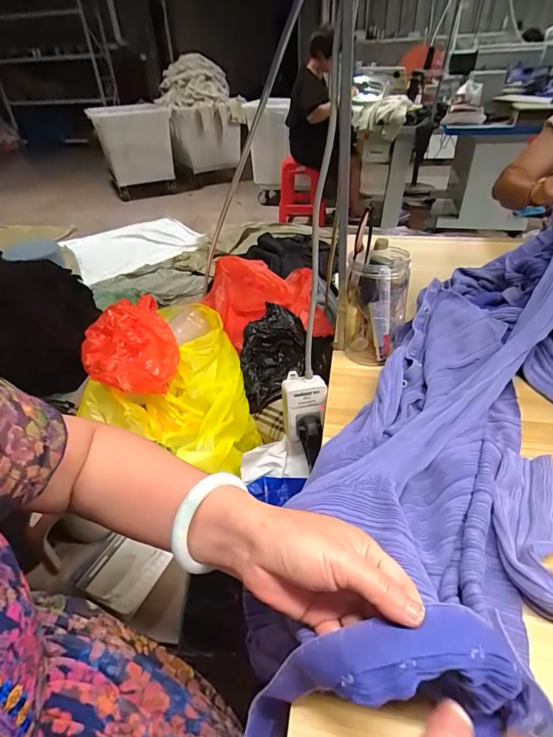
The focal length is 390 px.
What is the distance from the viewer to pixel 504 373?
49.1 cm

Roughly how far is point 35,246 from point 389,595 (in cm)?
257.8

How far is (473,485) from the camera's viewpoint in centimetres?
37.5

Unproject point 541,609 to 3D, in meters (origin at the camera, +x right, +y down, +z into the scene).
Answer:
(0.209, 0.189, 0.310)

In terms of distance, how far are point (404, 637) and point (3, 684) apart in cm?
21.7

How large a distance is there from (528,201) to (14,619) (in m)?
1.117

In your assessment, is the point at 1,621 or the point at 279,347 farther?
the point at 279,347

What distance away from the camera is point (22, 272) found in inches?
78.82

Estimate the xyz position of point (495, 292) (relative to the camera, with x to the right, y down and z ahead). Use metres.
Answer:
(0.342, -0.118, 0.614)

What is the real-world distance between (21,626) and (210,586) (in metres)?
0.312

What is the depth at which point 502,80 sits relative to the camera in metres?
2.157

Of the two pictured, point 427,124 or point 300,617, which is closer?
point 300,617

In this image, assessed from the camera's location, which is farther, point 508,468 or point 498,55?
point 498,55

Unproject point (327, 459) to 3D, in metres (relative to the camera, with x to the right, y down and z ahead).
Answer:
(0.054, 0.096, 0.416)

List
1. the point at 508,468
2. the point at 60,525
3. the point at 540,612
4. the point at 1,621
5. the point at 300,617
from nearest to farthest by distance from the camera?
the point at 1,621, the point at 300,617, the point at 540,612, the point at 508,468, the point at 60,525

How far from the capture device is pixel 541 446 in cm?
44.8

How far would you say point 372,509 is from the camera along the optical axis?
0.346m

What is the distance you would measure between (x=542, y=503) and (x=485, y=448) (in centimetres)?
6.9

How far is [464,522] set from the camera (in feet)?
1.141

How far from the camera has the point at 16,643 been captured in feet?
0.729

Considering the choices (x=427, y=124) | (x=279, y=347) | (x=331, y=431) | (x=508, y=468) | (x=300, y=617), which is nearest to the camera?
(x=300, y=617)

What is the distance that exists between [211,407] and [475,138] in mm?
2502

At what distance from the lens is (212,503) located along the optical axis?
10.64 inches
